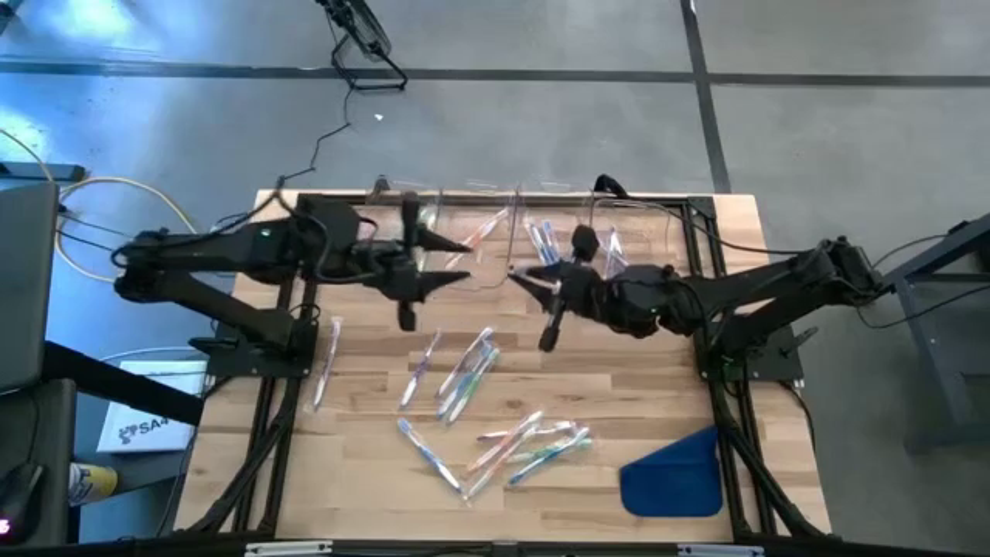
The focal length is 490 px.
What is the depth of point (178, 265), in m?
0.63
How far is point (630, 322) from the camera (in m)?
0.67
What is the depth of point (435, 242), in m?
0.64
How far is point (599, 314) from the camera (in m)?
0.67
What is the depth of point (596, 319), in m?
0.69
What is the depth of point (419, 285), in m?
0.65
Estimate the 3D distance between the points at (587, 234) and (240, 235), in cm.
45.3
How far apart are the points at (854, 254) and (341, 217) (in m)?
0.69
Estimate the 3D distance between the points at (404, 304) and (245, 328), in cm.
38.2
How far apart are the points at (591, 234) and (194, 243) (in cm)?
52.4
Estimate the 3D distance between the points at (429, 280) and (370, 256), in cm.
8.8
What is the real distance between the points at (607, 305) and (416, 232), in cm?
27.4
